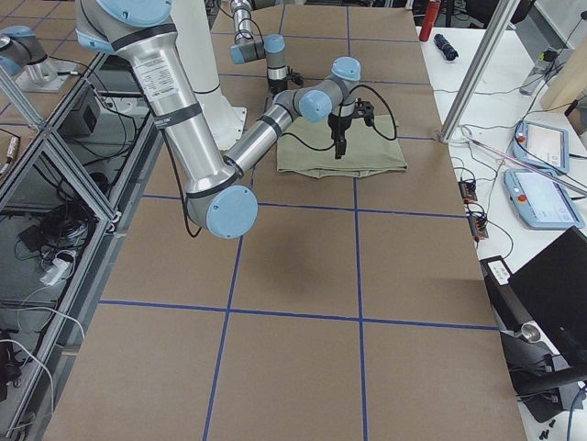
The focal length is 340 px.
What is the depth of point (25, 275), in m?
1.881
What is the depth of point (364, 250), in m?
1.146
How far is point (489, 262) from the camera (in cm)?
115.7
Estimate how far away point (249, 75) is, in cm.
171.9
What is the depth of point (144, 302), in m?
1.035
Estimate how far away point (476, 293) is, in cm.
105.7
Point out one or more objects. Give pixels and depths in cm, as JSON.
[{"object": "black laptop computer", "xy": [551, 288], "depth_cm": 87.8}, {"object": "red water bottle", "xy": [432, 14], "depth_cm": 198.8}, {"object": "long metal grabber stick", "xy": [548, 175], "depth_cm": 142.5}, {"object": "aluminium frame post", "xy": [503, 16], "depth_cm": 101.7}, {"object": "white power strip", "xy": [58, 268], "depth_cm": 186.2}, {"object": "folded dark blue umbrella", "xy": [441, 42], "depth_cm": 204.3}]
